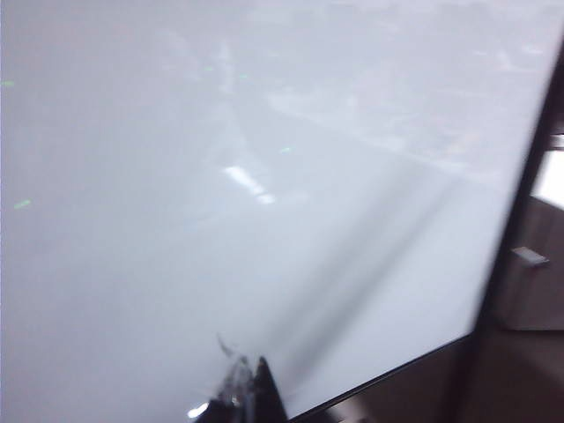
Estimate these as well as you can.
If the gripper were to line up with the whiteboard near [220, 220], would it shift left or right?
left
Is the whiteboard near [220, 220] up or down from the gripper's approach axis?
down
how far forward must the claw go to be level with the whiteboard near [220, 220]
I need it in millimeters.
279
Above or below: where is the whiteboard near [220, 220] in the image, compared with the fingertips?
above
